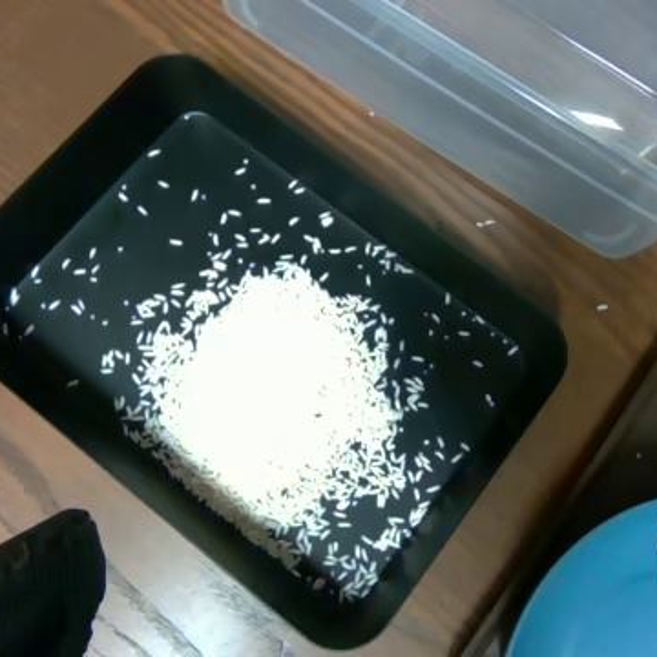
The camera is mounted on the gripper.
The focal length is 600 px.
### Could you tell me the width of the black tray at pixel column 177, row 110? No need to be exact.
About 20 centimetres

